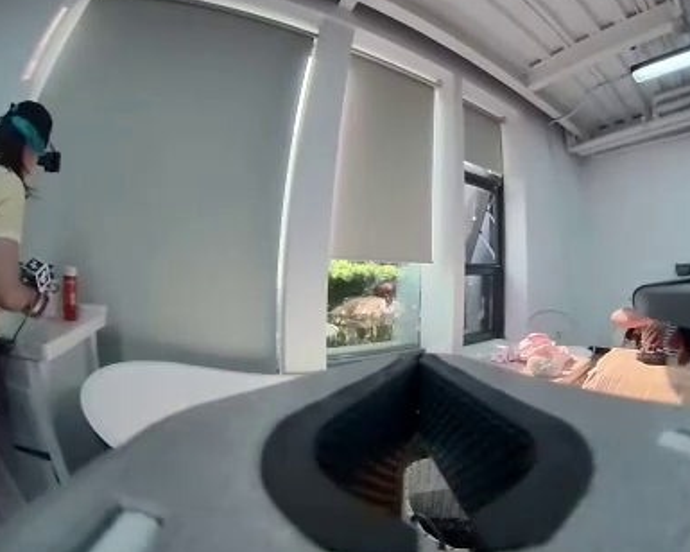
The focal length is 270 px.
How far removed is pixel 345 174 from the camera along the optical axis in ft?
5.127

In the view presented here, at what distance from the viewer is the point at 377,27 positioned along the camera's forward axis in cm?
133.6

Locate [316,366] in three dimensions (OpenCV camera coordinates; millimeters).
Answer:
(-152, 456, 1403)

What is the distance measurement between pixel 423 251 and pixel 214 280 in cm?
127.5

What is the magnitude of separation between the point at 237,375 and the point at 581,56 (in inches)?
119.54

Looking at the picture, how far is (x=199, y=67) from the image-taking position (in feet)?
3.949

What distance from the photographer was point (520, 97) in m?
1.888

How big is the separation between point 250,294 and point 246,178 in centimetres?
59.5

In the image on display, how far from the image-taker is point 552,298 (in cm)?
211.5

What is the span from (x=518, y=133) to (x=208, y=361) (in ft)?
9.517

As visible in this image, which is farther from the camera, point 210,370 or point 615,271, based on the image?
point 615,271

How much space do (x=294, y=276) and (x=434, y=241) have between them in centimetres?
101.4

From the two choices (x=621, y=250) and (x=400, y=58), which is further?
(x=621, y=250)

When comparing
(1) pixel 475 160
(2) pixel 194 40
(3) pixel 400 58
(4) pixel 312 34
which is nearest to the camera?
(2) pixel 194 40

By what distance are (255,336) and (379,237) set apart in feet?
2.943

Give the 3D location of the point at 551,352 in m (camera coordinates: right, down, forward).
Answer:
(1.027, 0.448, 1.143)

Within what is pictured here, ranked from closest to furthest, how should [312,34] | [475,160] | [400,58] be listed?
[312,34], [400,58], [475,160]

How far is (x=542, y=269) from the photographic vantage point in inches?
79.80

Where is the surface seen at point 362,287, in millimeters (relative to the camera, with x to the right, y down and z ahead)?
(120, 81, 1887)

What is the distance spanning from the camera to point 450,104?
161.7 centimetres

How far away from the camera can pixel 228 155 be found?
133.0 cm

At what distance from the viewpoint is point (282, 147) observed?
4.668 feet

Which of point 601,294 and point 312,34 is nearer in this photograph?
point 312,34
